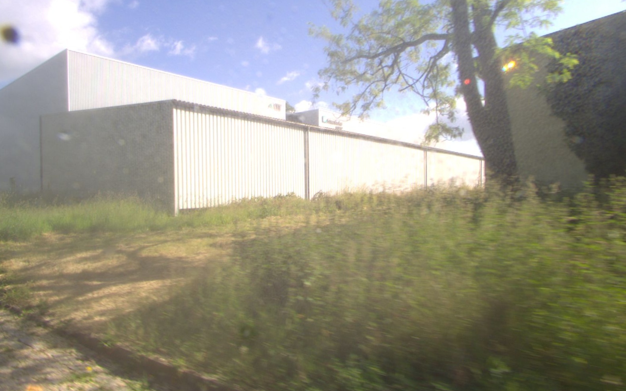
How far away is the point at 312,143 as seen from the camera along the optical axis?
20.6 meters

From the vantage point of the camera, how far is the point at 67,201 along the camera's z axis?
14171mm

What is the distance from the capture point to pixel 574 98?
9393 millimetres

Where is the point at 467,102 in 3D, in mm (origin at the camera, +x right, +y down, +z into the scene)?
(3145, -1827, 8001)

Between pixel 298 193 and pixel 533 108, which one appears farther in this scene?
pixel 298 193

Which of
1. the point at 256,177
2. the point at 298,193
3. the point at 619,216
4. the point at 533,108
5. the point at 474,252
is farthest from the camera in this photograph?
the point at 298,193

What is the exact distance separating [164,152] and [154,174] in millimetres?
1097

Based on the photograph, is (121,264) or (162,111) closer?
(121,264)

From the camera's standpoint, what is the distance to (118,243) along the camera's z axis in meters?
8.68

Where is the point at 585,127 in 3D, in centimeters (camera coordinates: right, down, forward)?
(630, -152, 915)

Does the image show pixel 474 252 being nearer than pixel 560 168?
Yes

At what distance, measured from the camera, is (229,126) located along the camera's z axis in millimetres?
16241

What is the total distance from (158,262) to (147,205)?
6.37 metres

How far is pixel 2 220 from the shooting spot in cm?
1086

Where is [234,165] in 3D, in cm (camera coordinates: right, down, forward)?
(-332, -121, 1645)

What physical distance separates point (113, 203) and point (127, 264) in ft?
21.5

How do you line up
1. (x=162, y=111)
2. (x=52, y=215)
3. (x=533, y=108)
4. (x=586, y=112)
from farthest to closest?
(x=162, y=111) → (x=52, y=215) → (x=533, y=108) → (x=586, y=112)

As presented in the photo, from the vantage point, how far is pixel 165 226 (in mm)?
11536

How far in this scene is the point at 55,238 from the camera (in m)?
10.5

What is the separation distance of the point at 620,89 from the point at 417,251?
8.12 m

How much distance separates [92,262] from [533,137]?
1042 centimetres

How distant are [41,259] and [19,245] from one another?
2874 millimetres

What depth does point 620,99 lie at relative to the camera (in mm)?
8855
